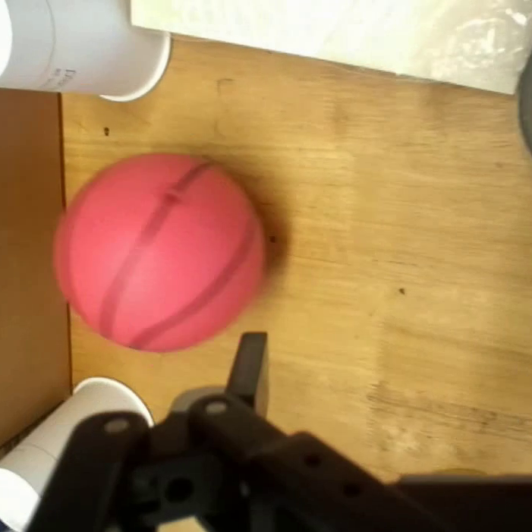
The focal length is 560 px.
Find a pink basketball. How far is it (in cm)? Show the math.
Position in the image: (161, 232)
Edge pixels: (86, 323), (233, 183)
Size in pixels = sqrt((233 - 86)^2 + (323 - 183)^2) = 203 px
Real size ≈ 11.1 cm
Depth = focal length * real size / size in pixels = 560 * 11.1 / 203 = 30.6 cm
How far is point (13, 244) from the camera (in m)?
0.395
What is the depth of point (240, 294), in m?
0.312
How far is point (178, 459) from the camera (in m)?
0.111
